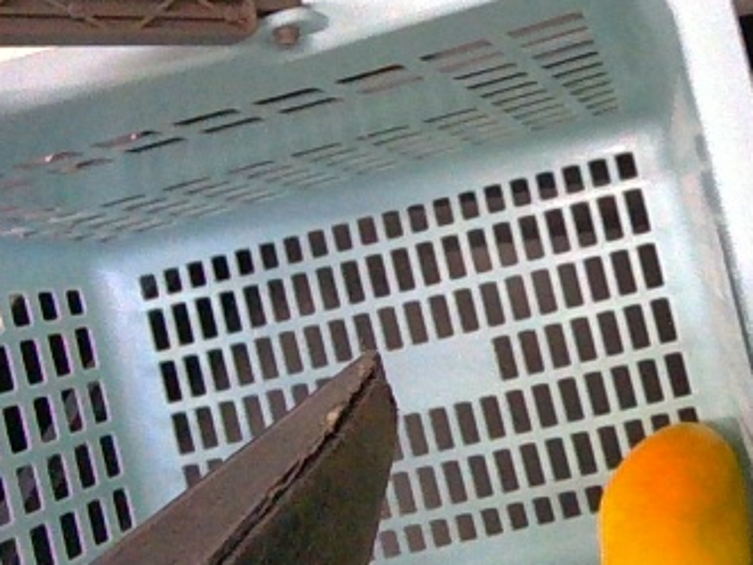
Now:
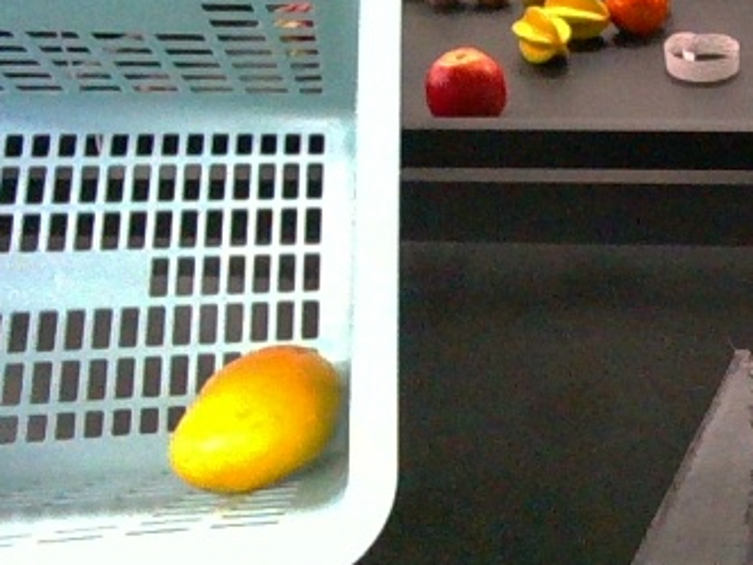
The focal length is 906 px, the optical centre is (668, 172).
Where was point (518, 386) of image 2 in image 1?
out of view
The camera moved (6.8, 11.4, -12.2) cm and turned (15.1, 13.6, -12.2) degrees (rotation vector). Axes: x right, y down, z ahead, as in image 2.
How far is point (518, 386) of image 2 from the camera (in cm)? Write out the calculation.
Match in image 1: out of view, so can't triangulate
Depth by eye ≈ 70.1 cm
